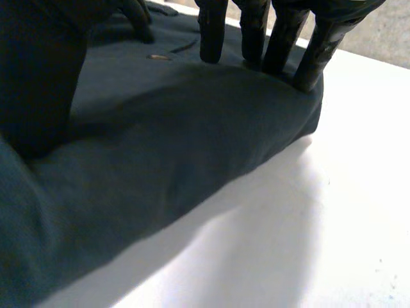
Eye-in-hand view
[request] Do you think pixel (367,87) or pixel (347,59) is closer to the camera?
[reply] Pixel (367,87), it seems.
[request] Find the depth of pixel (370,197). I need it in cm. Roughly is fine.
[reply] Approximately 17 cm.
[request] What's the camera's distance to pixel (334,106) in cm? Roughly is fine.
[reply] It's roughly 28 cm from the lens.
[request] Give me the range from the camera to pixel (388,108). I need it in cm. Roughly is fine.
[reply] Close to 30 cm.
[request] What is the depth value of pixel (343,113) in cm? Roughly is fine.
[reply] 27 cm or so.
[request] Pixel (347,59) to pixel (367,87), how far in cm? Roughly is fine.
[reply] 18 cm
